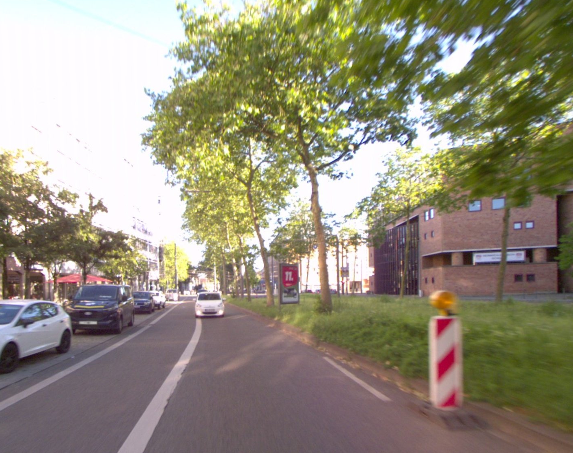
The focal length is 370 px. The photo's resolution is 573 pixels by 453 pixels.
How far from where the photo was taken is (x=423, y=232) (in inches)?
2416

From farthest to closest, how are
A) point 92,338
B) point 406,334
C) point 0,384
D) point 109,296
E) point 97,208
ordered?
point 97,208 > point 109,296 > point 92,338 > point 406,334 > point 0,384

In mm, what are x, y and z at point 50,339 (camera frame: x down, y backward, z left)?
(2646, -7802, 5679)

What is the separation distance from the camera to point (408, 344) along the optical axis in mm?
7375

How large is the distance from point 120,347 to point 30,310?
335cm

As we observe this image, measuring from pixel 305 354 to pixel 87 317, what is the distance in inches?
317

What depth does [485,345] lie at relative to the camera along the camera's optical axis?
22.0ft

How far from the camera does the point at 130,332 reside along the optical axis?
1407 centimetres

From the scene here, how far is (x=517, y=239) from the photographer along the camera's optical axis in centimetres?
5222

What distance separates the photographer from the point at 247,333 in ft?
43.2

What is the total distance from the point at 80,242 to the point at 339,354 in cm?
2084

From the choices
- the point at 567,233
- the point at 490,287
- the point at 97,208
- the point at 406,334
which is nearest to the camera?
the point at 406,334

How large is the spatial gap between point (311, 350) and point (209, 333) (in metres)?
5.36

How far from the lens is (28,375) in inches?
261

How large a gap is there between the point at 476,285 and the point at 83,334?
51.0 meters

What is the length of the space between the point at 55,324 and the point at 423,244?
59.0 metres

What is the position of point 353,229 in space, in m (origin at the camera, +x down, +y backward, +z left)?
(0.64, -43.60, -7.04)

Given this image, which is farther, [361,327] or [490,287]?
[490,287]

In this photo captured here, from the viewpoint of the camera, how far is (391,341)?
754 cm

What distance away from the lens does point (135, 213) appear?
60.6 m

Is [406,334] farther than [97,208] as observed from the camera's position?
No

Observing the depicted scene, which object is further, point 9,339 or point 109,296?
point 109,296

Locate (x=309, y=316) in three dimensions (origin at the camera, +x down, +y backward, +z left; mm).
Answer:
(3415, -13895, -788)
